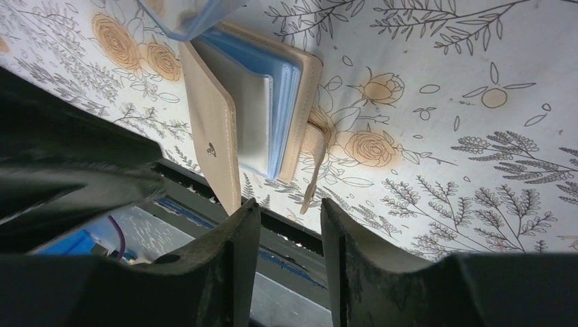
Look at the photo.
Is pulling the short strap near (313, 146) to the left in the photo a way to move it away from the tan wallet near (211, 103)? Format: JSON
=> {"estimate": "no"}
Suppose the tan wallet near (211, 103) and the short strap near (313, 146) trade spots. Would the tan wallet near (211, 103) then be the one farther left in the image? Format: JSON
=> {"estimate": "no"}
